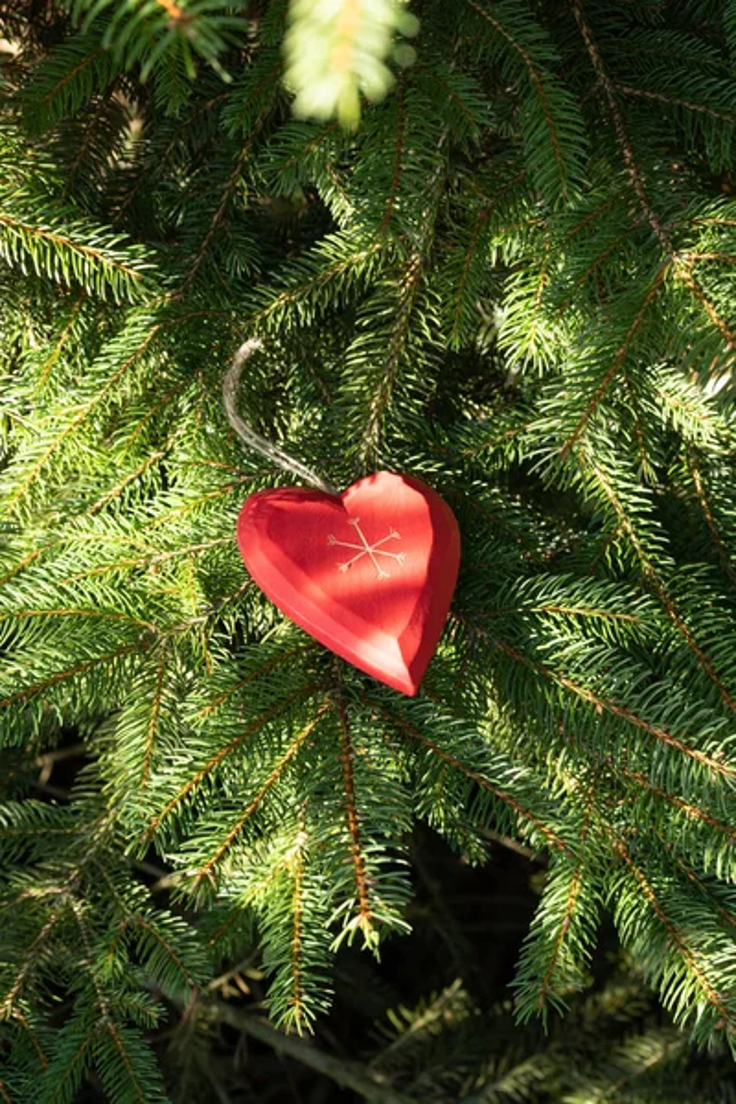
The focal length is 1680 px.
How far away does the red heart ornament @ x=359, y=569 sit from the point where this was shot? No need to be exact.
Approx. 59 centimetres.
